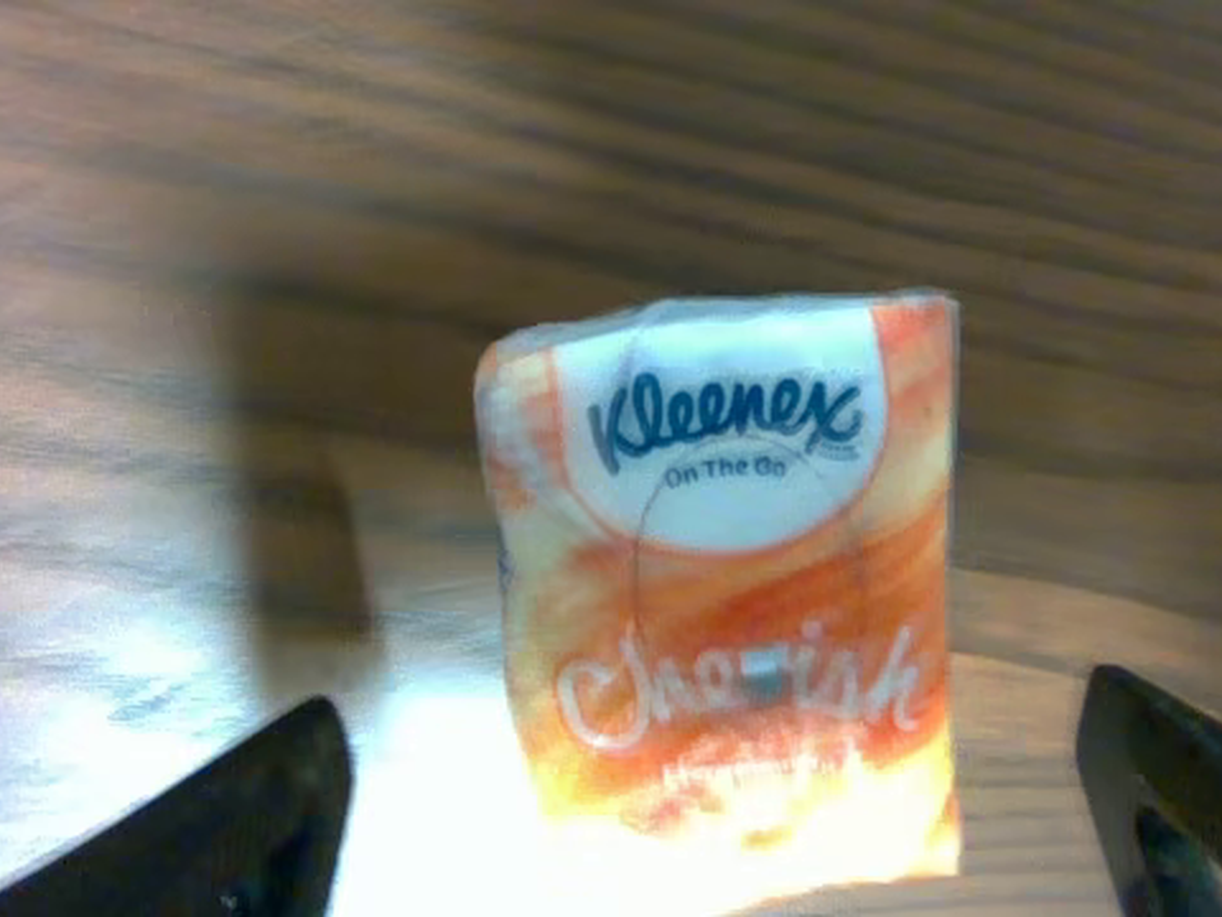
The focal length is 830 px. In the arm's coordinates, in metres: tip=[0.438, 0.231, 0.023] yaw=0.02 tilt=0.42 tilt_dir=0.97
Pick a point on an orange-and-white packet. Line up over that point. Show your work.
Orange-and-white packet: pixel (719, 431)
Going straight down, the gripper lands at: (691, 758)
Gap right in the image: about -0.001 m
Gap up in the image: about 0.038 m
Image right, in the arm's axes = (cos(yaw), sin(yaw)) = (cos(0.02), sin(0.02)) = (1.000, 0.020)
Image up, in the arm's axes = (-sin(yaw), cos(yaw)) = (-0.020, 1.000)
Move = gap right * image right + gap up * image up = -0.001 * (1.000, 0.020) + 0.038 * (-0.020, 1.000) = (-0.002, 0.038) m
New position = tip + move = (0.438, 0.231) + (-0.002, 0.038) = (0.436, 0.269) m
Distance to move = sqrt((-0.002)^2 + 0.038^2) = 0.038 m
Lined up before moving (within 0.02 m)? 0.038 >= 0.02, so no
